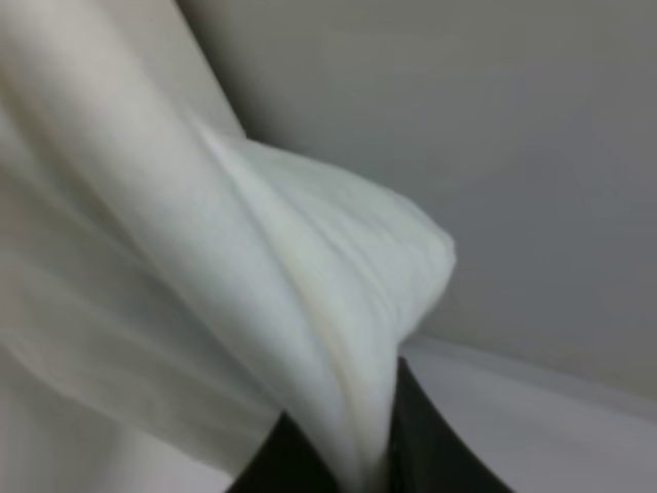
> What distance is the spot at pixel (406, 140) from the camera at (mm)? Use a full sentence.
The camera sees the spot at pixel (406, 140) at a depth of 351 millimeters.
> Can you tell how far the spot at pixel (287, 143) is from the camera (mm)? Use a full sentence.
The distance between the lens and the spot at pixel (287, 143) is 412 millimeters.
> How far from the spot at pixel (482, 75) is the spot at pixel (406, 140) (mm)? Use a full sentence.
The spot at pixel (406, 140) and the spot at pixel (482, 75) sit about 66 millimeters from each other.
> How far do you reckon the spot at pixel (287, 143) is from the spot at pixel (214, 35) (mm)? Use a full sentence.
The Euclidean distance from the spot at pixel (287, 143) to the spot at pixel (214, 35) measures 81 millimeters.
> I need the actual distance from the spot at pixel (368, 67) to the spot at pixel (338, 80), not the on-screen one. Measure in mm. Use a full sentence.
Taking depth into account, the spot at pixel (368, 67) and the spot at pixel (338, 80) are 24 millimeters apart.
> camera to the spot at pixel (338, 80) distance pls
Measure in mm. Use a full sentence.
The image puts the spot at pixel (338, 80) at a depth of 347 millimeters.
> Does the spot at pixel (368, 67) lie beyond 200 millimeters of the camera?
Yes.
> Which one is closer to the lens, the spot at pixel (482, 75) or the spot at pixel (288, 32), in this image? Use a full sentence.
Between the spot at pixel (482, 75) and the spot at pixel (288, 32), the one more in the foreground is the spot at pixel (482, 75).
